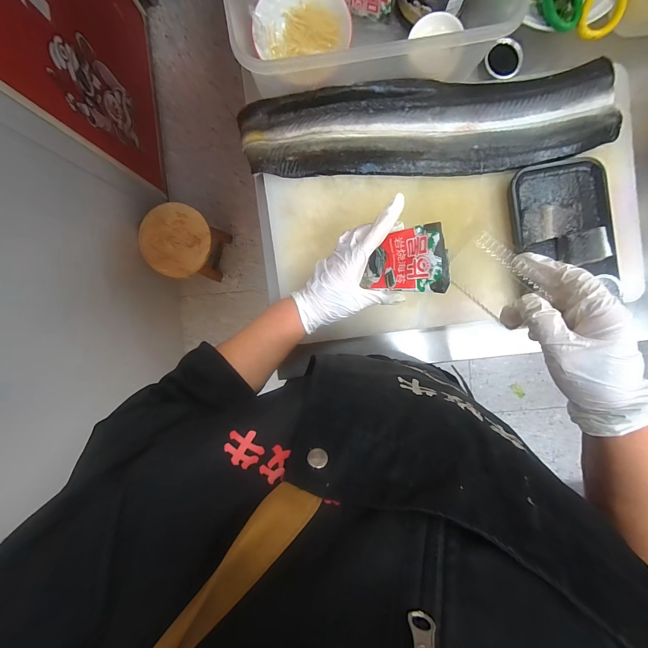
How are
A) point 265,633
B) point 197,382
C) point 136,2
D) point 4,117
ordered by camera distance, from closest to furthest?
point 265,633 → point 197,382 → point 4,117 → point 136,2

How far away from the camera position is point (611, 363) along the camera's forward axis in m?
0.231

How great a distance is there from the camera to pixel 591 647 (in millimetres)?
131

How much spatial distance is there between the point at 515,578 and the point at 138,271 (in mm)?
1370

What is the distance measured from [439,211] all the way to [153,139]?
117.4 centimetres

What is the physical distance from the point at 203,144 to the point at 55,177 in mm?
561

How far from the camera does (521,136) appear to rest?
0.435m

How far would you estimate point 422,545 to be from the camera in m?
0.161

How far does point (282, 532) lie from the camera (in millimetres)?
156

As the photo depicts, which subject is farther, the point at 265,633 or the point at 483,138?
the point at 483,138

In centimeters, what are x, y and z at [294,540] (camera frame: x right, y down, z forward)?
(-1.5, 11.1, 15.6)

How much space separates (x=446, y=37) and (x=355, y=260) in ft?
0.944

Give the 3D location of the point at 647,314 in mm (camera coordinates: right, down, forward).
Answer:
(500, -15, 472)

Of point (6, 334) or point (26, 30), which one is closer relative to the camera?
point (26, 30)

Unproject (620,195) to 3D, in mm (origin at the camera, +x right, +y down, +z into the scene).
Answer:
(428, -186, 440)

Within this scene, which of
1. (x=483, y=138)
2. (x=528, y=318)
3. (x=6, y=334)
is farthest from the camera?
(x=6, y=334)

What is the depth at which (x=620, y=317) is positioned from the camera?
0.745 ft

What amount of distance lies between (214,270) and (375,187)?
935 mm

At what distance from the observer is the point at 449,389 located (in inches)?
11.66

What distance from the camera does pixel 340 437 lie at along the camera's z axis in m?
0.202

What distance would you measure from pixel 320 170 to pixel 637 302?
524 mm

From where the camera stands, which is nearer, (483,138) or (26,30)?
(483,138)

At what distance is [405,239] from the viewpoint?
34.1cm
